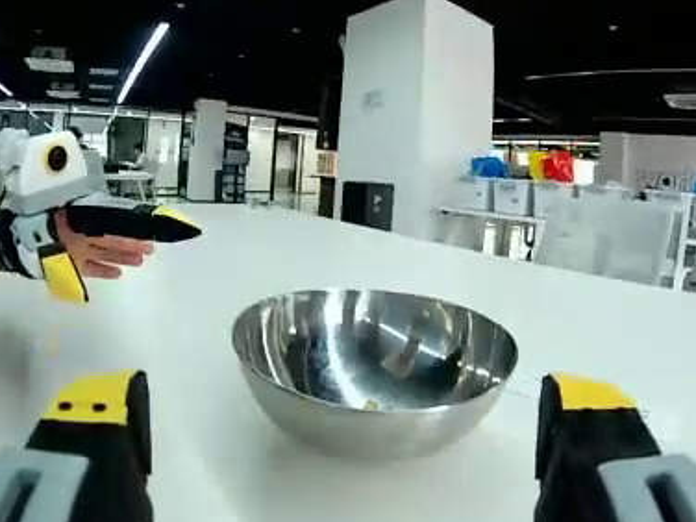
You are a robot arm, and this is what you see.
1. is pixel column 630, row 345 behind pixel column 358, row 374 depth-wise
yes
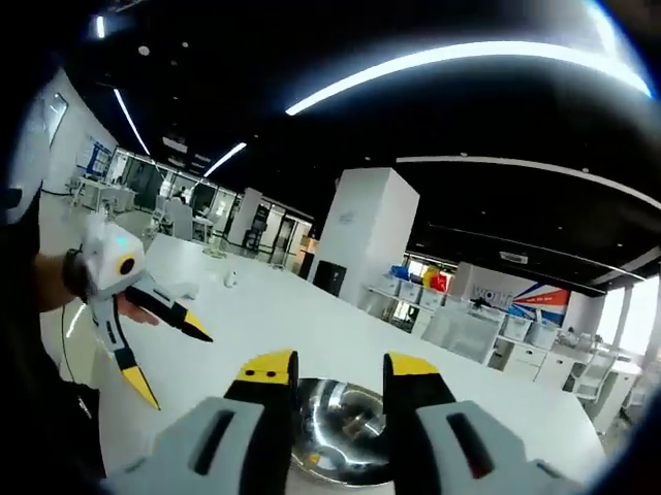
2. is pixel column 480, row 345 behind pixel column 312, row 414 depth-wise
yes
